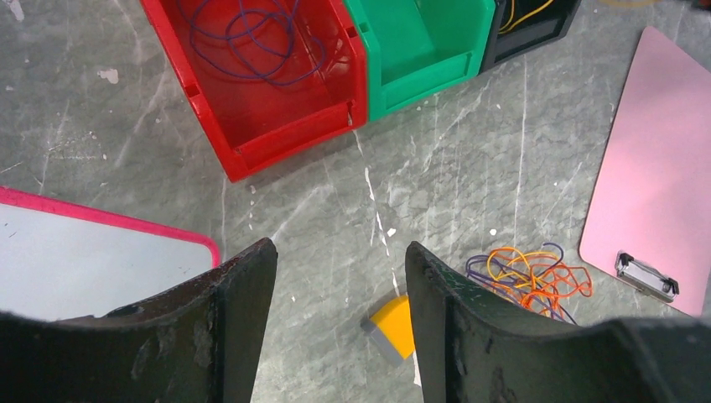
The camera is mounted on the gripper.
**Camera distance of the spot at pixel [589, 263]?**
40.3cm

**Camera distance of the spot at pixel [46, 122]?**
26.0cm

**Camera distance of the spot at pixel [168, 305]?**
8.0cm

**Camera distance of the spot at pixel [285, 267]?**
30.6cm

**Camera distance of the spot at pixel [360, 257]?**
32.6cm

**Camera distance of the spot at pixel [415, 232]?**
34.3cm

